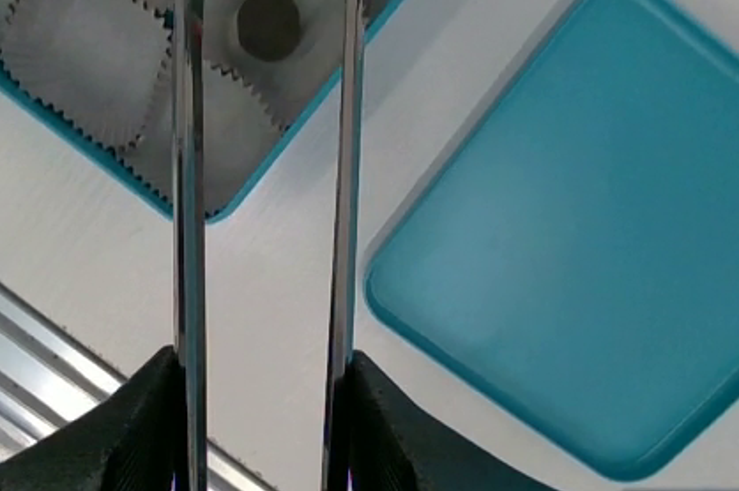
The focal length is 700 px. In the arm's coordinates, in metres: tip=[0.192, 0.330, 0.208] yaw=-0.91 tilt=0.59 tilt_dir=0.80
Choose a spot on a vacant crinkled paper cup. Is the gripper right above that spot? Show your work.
Vacant crinkled paper cup: at (82, 48)
Where the gripper would land: (307, 203)
Offset right in the picture: about -0.103 m
Offset up in the picture: about 0.070 m
Picture right, in the arm's axes = (cos(yaw), sin(yaw)) = (cos(-0.91), sin(-0.91)) = (0.614, -0.790)
Picture up, in the arm's axes = (-sin(yaw), cos(yaw)) = (0.790, 0.614)
Move = offset right * picture right + offset up * picture up = -0.103 * (0.614, -0.790) + 0.070 * (0.790, 0.614) = (-0.008, 0.124) m
New position = tip + move = (0.192, 0.330) + (-0.008, 0.124) = (0.184, 0.454) m
Length of the move = sqrt((-0.008)^2 + 0.124^2) = 0.124 m
Lined up (within 0.02 m)? 0.124 >= 0.02, so no
